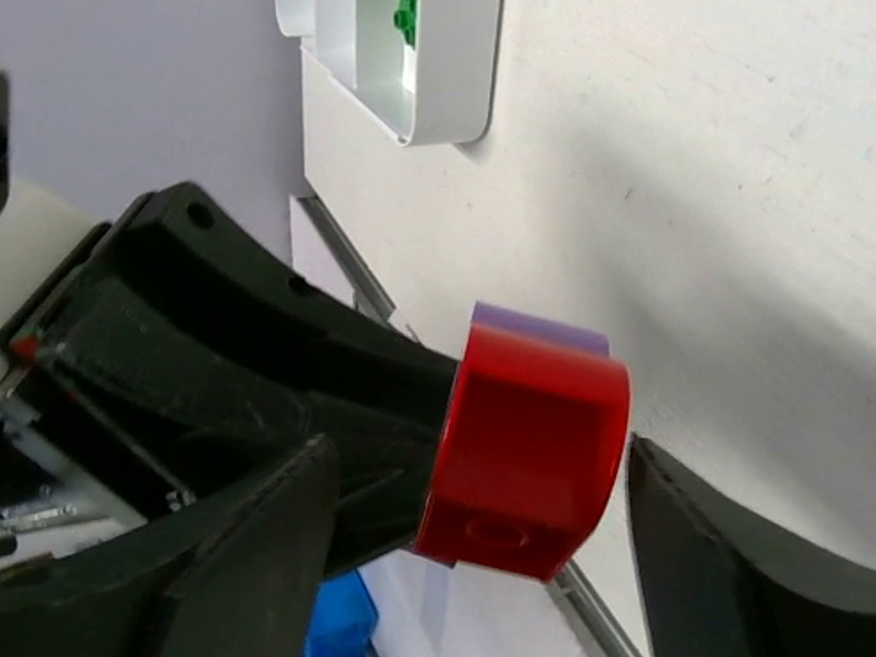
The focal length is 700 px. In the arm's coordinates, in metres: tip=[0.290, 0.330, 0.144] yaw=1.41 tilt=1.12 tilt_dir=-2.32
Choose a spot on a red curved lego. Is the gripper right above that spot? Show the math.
Red curved lego: pixel (533, 442)
Where the gripper would land: (858, 356)
Gap right in the picture ≈ 0.018 m (as if seen from straight overhead; perspective puts the point's pixel left of the landing spot)
Gap up in the picture ≈ 0.010 m (as if seen from straight overhead; perspective puts the point's pixel below the landing spot)
Picture right, in the arm's axes = (cos(yaw), sin(yaw)) = (cos(1.41), sin(1.41)) = (0.160, 0.987)
Picture up, in the arm's axes = (-sin(yaw), cos(yaw)) = (-0.987, 0.160)
Move = gap right × picture right + gap up × picture up = 0.018 × (0.160, 0.987) + 0.010 × (-0.987, 0.160) = (-0.007, 0.019) m
Target = tip + move = (0.290, 0.330) + (-0.007, 0.019) = (0.283, 0.349) m
Distance to move = √((-0.007)² + 0.019²) = 0.02025 m
Lined up (within 0.02 m)? 0.02025 ≥ 0.02, so no
